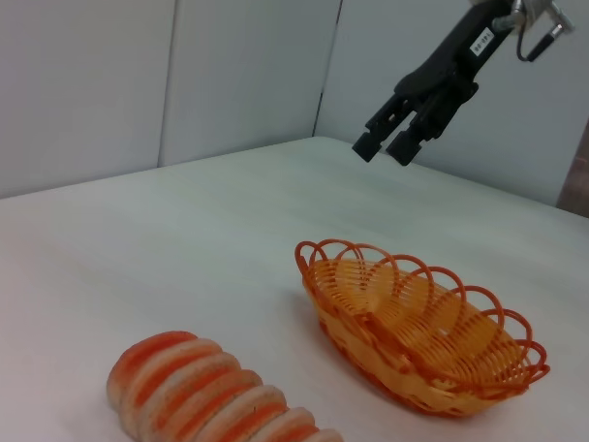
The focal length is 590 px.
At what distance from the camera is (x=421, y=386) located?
32.2 centimetres

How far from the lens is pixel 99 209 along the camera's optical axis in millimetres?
511

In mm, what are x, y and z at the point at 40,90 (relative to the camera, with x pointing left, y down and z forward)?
(210, -108, 487)

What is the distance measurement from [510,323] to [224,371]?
0.932 ft

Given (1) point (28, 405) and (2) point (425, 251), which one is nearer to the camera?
(1) point (28, 405)

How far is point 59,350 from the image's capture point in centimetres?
32.6

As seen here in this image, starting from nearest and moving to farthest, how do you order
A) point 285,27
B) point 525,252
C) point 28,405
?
1. point 28,405
2. point 525,252
3. point 285,27

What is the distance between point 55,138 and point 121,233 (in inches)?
4.49

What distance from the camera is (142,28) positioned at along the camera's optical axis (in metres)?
0.560

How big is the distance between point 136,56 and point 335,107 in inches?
17.24

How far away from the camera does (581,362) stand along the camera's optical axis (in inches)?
17.21

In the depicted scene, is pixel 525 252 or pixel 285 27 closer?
pixel 525 252

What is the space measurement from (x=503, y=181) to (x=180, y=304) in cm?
61.8

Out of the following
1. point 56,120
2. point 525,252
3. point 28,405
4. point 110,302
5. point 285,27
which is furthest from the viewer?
point 285,27

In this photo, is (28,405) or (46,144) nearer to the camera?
(28,405)

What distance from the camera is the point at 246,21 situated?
699 millimetres

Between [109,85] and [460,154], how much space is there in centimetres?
53.6

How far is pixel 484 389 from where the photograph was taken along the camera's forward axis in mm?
324

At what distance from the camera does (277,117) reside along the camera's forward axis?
0.839m

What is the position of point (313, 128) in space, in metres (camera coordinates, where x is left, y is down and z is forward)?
(-0.030, -0.149, 0.950)

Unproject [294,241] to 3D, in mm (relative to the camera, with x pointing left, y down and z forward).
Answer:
(0, 19, 535)

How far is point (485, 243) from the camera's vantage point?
634mm

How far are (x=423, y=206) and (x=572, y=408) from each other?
36.0 cm
